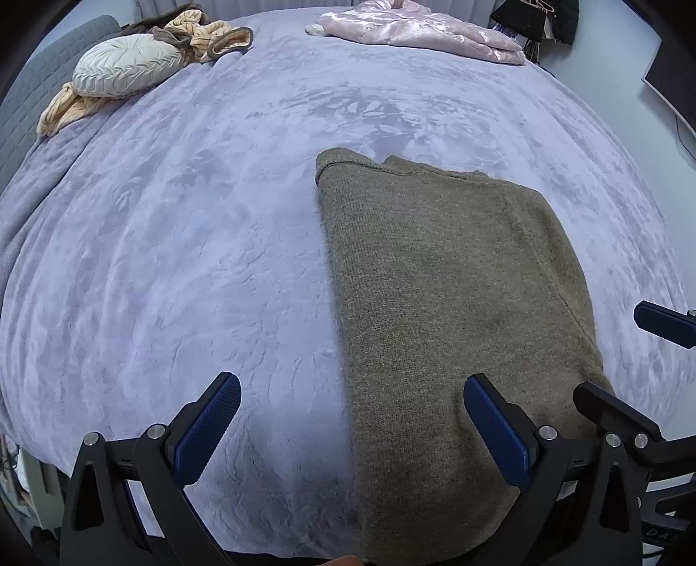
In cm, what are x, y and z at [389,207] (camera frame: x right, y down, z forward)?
(2.5, -5.8, 16.5)

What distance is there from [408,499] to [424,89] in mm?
487

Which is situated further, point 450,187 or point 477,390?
point 450,187

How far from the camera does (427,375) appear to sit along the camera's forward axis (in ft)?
0.39

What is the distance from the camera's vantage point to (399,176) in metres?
0.20

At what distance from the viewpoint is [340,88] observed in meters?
0.31

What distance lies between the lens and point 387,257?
141 millimetres

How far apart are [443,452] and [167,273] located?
23.6 cm

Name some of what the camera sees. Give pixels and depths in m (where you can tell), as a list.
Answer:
- round cream cushion (126,65)
- pink satin garment (417,31)
- olive-brown knitted garment (448,314): 0.137 m
- lilac bedspread (182,243): 0.204 m

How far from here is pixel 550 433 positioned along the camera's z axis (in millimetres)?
62

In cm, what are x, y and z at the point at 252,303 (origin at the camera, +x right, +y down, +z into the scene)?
(-6.9, 0.4, 18.0)

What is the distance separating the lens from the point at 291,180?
0.23 meters

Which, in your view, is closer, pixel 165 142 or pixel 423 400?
pixel 423 400

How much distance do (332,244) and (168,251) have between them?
0.522 ft

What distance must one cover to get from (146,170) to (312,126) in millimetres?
221

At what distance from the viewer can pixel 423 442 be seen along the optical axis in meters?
0.11

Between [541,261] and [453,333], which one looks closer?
[453,333]

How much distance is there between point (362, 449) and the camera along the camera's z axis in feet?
0.36
